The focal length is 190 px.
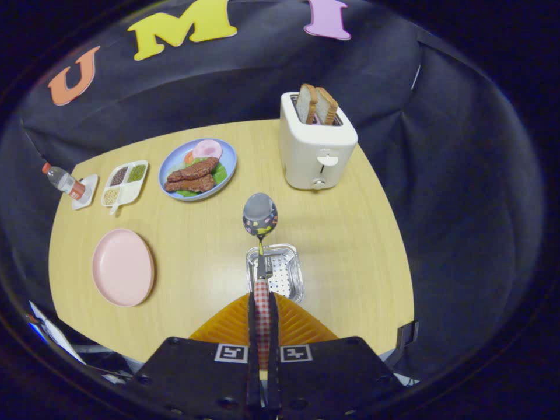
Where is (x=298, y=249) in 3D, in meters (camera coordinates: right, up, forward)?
(0.037, -0.087, 0.349)

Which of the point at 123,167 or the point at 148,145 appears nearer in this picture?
the point at 123,167

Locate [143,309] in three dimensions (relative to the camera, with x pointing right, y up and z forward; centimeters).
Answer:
(-27.9, -23.7, 25.4)

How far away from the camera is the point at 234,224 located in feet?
1.228

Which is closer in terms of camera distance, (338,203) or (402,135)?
(338,203)

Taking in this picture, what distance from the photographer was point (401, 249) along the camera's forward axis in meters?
0.355

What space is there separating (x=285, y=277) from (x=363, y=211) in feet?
0.792

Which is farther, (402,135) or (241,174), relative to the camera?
(402,135)

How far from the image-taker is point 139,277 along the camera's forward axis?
0.290m

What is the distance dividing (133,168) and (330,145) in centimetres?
54.3

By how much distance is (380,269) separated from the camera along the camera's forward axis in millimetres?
332

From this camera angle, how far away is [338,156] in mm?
314

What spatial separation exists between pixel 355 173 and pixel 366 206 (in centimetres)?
11.1

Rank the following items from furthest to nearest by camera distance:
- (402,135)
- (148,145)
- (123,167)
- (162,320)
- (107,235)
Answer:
(402,135) > (148,145) > (123,167) > (107,235) > (162,320)

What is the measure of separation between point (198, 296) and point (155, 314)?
0.382 ft

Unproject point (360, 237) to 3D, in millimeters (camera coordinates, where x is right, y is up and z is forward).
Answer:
(171, -65, 368)

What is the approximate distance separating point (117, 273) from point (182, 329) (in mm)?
219

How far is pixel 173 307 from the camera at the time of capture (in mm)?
271

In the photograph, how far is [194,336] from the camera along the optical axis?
68 mm

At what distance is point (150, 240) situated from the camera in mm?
343

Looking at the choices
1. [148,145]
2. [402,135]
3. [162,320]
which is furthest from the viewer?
[402,135]

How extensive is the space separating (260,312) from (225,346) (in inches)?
2.24

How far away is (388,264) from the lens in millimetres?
337
